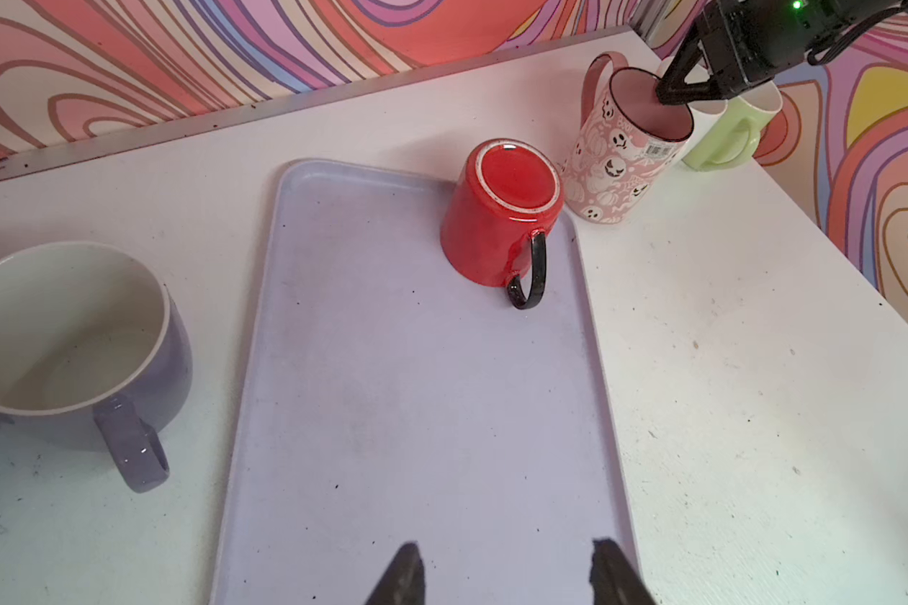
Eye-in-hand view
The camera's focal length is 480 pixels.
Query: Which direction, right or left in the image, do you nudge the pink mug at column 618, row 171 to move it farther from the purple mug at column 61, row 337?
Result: Right
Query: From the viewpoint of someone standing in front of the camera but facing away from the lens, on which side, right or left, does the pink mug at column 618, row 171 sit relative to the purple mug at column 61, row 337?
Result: Right
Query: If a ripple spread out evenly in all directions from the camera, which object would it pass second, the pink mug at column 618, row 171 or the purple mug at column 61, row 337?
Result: The pink mug
